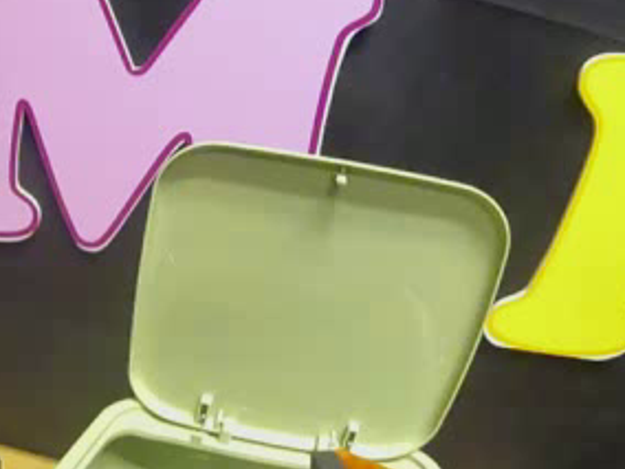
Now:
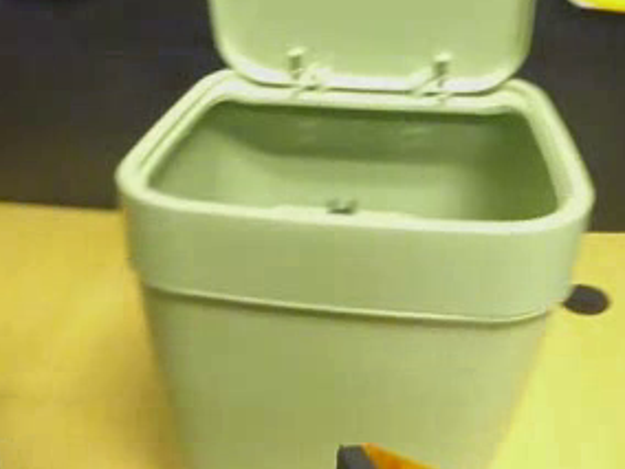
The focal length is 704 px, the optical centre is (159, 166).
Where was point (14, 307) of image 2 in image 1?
out of view
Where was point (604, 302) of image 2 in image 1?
out of view
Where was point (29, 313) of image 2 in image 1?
out of view
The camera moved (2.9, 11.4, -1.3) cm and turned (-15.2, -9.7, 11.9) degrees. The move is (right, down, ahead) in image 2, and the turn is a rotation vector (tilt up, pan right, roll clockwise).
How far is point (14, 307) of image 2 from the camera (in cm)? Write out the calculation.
Match in image 1: out of view, so can't triangulate
Depth by eye ≈ 68.2 cm
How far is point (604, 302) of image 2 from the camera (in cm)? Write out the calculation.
Match in image 1: out of view, so can't triangulate
Depth by eye ≈ 56.7 cm
